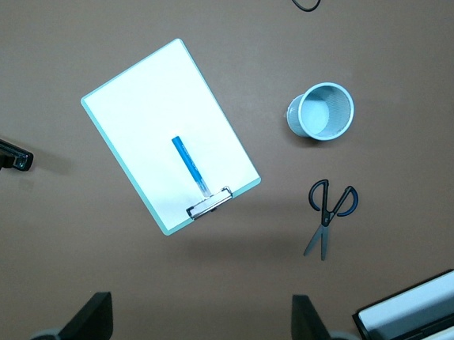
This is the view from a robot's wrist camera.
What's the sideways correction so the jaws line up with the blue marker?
5.1 centimeters to the left, roughly.

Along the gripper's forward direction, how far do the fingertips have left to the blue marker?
Approximately 42.4 centimeters.

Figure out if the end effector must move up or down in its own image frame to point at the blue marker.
That's a move up.

